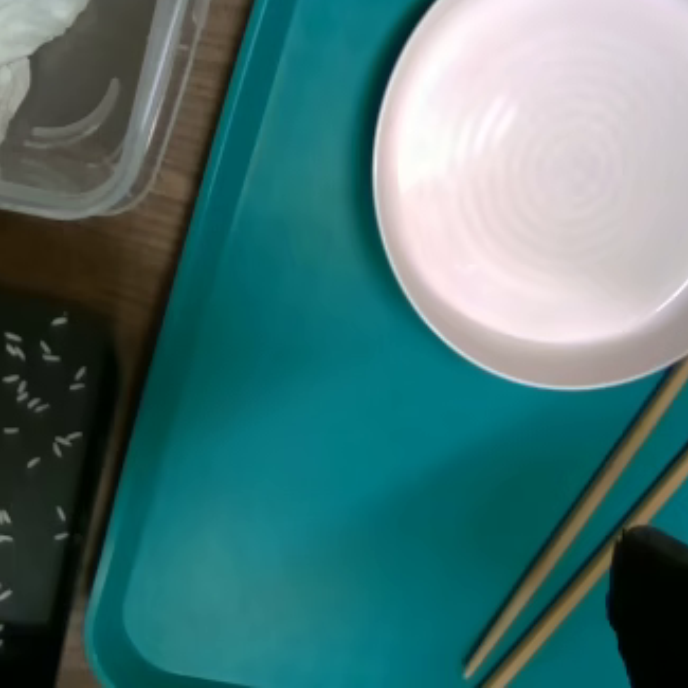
How far from the tips of my gripper is the round pale-pink plate at (x=591, y=147)? (Unit: m) Reply in plain English.
My estimate: 0.258m.
